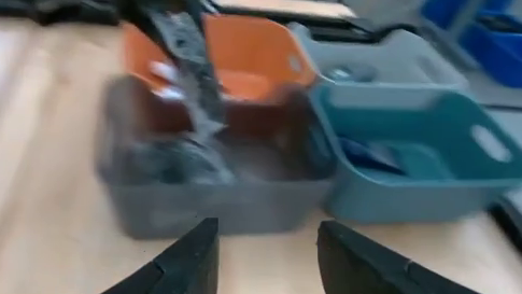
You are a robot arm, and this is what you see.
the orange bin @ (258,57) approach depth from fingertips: 40 cm.
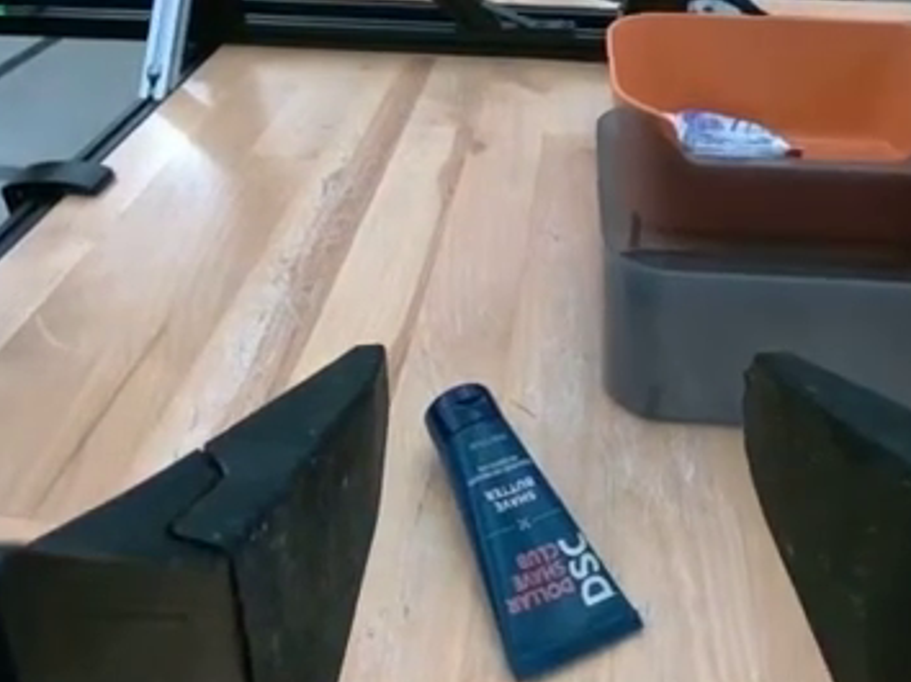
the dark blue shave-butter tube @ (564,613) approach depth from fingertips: 11 cm.
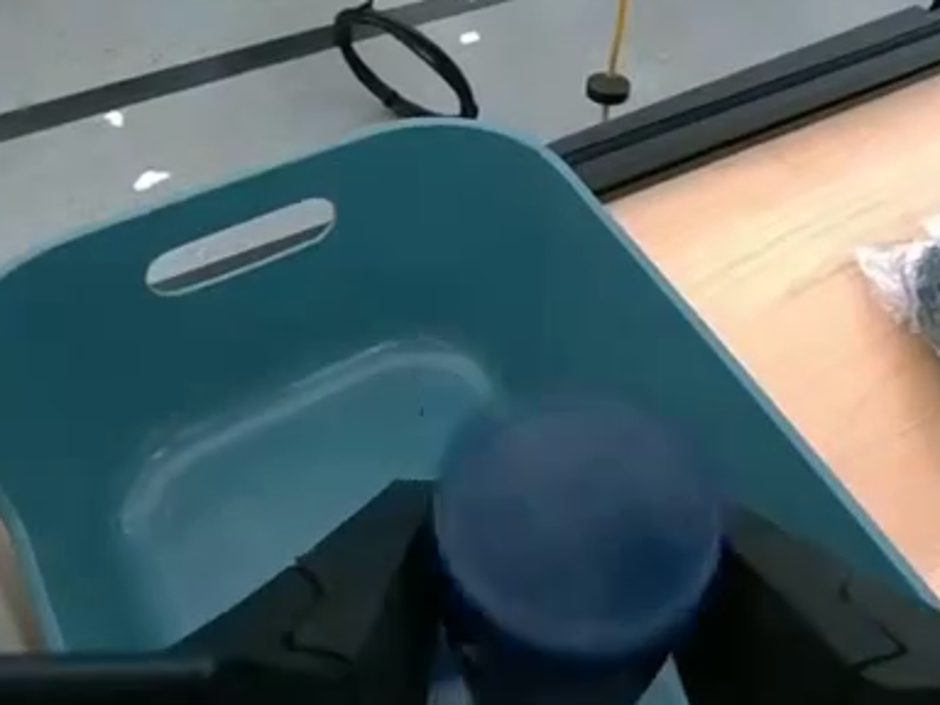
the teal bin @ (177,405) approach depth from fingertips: 10 cm.
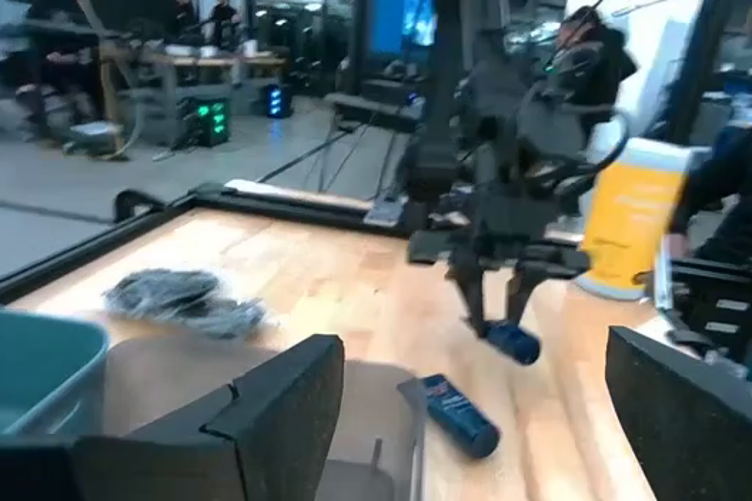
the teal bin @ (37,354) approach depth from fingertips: 17 cm.
